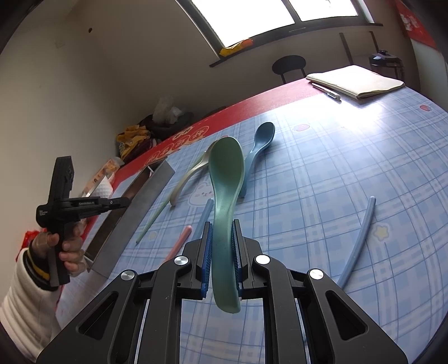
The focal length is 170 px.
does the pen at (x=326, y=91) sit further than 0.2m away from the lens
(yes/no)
yes

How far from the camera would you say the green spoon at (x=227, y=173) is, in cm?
14.6cm.

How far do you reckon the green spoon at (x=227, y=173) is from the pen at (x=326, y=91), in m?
Around 0.336m, point to point.

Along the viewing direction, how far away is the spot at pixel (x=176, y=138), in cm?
Close to 61.7cm.

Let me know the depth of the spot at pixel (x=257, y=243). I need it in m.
I'd estimate 0.093m.

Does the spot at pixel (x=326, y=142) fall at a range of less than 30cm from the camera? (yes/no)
yes

